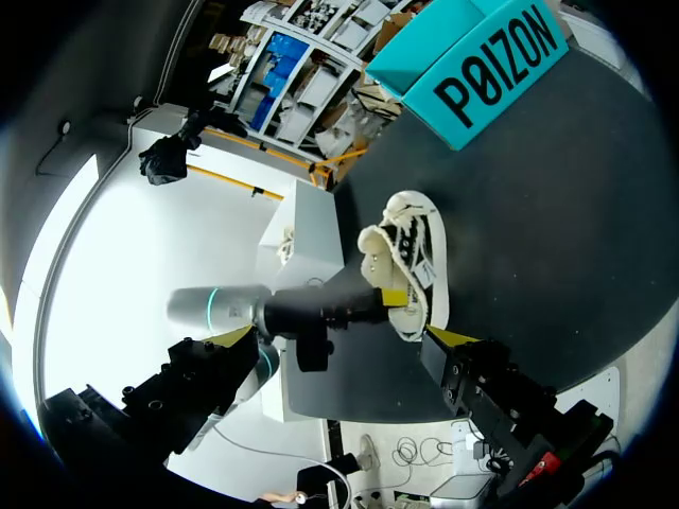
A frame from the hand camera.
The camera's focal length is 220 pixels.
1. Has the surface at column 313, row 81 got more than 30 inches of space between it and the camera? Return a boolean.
true
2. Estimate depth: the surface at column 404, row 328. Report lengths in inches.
It's roughly 11.8 inches from the lens.
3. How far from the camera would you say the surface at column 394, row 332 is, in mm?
Approximately 374 millimetres.
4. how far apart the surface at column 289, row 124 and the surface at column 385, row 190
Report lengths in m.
Roughly 2.009 metres.
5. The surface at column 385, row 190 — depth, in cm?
About 50.4 centimetres.
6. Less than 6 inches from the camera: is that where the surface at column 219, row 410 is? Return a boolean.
true
